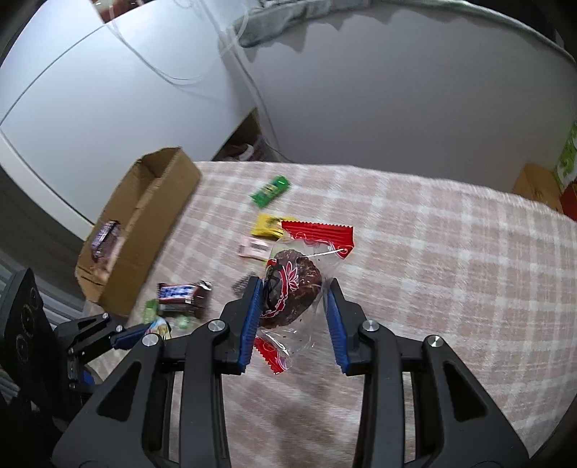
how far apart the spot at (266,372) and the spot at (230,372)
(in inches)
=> Around 4.7 in, point to point.
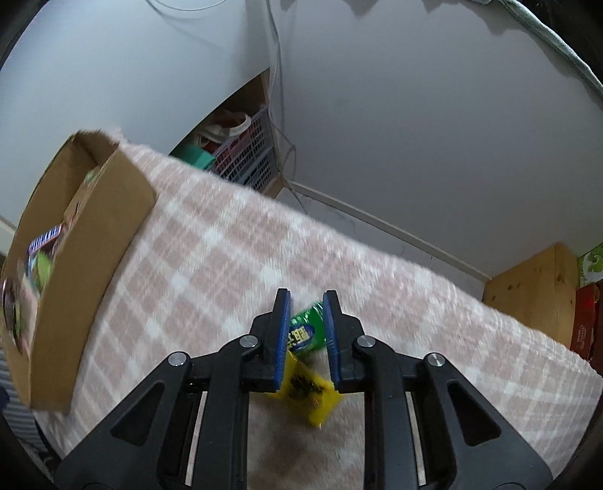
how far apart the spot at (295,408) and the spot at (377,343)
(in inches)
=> Around 2.4 in, point to point.
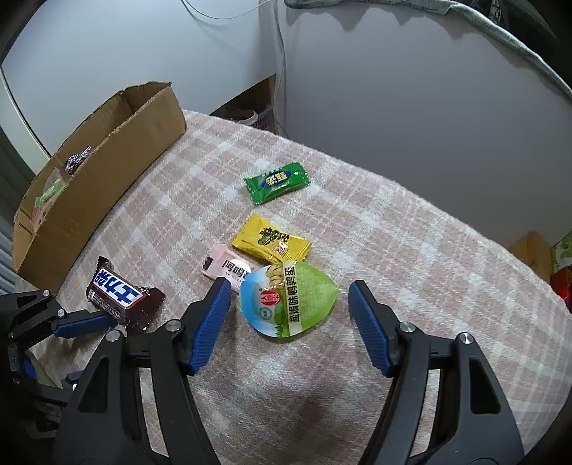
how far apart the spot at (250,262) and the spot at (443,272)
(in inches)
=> Around 5.1 in, point to point.
